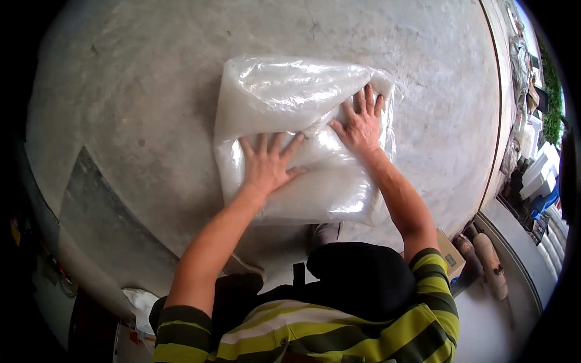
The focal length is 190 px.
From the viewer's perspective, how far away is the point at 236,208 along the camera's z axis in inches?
14.65

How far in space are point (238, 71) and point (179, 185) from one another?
13.73 inches

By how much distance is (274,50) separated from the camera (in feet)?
1.07

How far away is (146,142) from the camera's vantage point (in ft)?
1.23

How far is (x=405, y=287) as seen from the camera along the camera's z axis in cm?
21.2

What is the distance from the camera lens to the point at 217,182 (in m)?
0.47

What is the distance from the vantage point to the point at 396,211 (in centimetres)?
36.4

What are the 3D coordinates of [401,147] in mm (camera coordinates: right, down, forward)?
(344, -95, 504)

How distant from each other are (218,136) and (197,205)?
23.6cm

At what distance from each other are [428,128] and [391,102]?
206 mm

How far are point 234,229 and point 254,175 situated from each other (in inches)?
5.48

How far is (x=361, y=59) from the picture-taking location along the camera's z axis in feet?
1.17

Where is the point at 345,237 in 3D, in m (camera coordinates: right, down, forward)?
(0.204, 0.224, 0.652)

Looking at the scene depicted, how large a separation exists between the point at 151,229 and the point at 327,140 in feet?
2.14

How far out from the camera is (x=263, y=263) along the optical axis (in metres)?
0.69

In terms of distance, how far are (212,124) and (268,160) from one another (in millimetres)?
158

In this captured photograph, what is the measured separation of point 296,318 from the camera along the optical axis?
0.21 meters

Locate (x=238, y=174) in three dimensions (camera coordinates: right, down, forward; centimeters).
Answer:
(-12.9, -0.9, 43.6)
